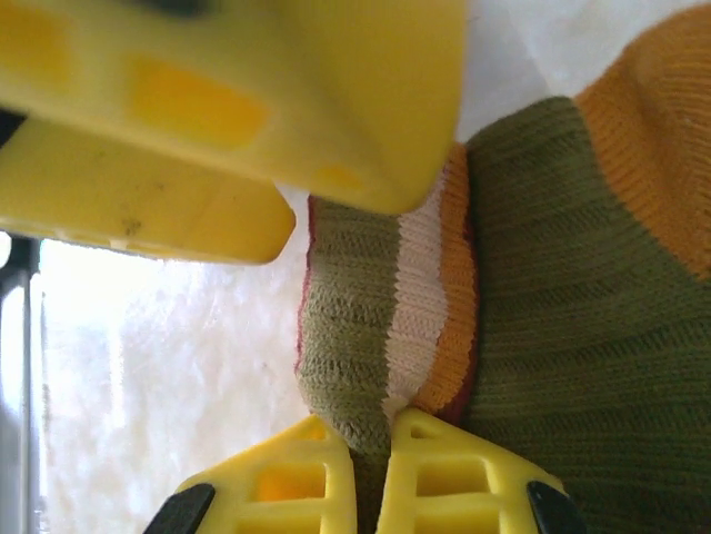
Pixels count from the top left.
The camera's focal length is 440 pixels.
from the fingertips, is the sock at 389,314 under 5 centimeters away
yes

